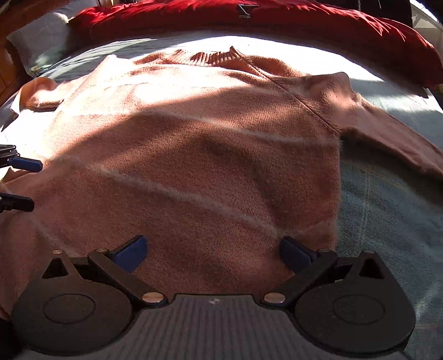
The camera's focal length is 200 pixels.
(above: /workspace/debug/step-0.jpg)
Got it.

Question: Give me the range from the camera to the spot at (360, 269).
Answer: Estimated at 0.065 m.

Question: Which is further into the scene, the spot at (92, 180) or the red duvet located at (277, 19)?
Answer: the red duvet located at (277, 19)

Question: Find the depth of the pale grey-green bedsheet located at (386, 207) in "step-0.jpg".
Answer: It's roughly 0.150 m from the lens.

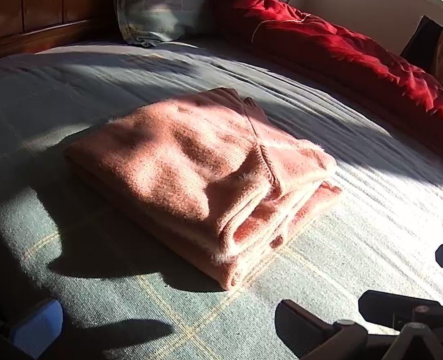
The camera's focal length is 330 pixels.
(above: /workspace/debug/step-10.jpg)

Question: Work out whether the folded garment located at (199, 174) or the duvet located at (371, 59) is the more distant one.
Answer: The duvet, I'd say.

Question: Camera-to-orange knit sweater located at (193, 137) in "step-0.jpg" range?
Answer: I'd say 0.203 m.

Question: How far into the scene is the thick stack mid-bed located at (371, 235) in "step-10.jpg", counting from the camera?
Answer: Depth: 0.381 m.

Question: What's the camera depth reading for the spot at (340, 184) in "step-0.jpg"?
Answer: Somewhere near 0.167 m.

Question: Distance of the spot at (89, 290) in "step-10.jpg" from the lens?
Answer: Roughly 0.248 m.

